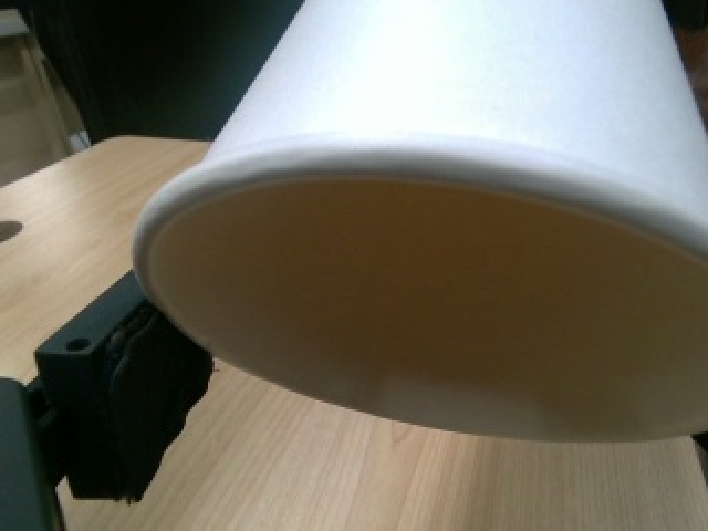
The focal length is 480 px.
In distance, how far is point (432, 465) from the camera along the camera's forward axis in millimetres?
212

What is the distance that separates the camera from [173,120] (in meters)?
1.27

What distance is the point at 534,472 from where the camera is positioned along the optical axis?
0.21m

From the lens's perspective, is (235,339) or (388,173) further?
(235,339)

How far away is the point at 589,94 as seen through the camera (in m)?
0.05

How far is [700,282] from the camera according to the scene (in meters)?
0.05

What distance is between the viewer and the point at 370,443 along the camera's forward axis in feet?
0.73

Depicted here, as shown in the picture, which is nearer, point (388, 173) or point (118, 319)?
point (388, 173)

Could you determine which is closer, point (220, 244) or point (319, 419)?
point (220, 244)

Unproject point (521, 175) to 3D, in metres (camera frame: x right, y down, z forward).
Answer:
(0.015, -0.008, 0.042)

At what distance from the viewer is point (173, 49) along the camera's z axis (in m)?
1.14

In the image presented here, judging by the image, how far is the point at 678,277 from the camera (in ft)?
0.16

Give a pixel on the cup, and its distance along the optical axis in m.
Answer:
(470,89), 0.048 m

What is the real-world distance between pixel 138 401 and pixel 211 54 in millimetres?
1171

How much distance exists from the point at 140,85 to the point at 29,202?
0.92 metres

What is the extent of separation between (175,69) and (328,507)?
1.20 m

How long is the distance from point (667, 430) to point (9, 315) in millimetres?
365

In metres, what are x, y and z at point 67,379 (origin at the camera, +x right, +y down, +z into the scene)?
(-0.040, 0.016, 0.068)
